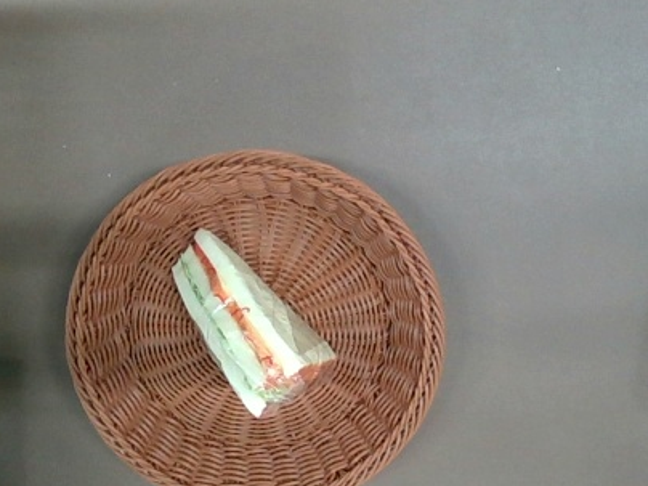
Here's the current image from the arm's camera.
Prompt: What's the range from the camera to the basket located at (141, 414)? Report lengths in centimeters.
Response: It's about 50.8cm away.

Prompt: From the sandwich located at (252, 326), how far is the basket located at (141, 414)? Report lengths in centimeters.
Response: Best guess: 15.7cm.

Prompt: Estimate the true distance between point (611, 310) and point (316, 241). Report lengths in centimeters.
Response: It comes to 26.4cm.

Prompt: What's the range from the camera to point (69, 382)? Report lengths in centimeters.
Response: That's 52.9cm.

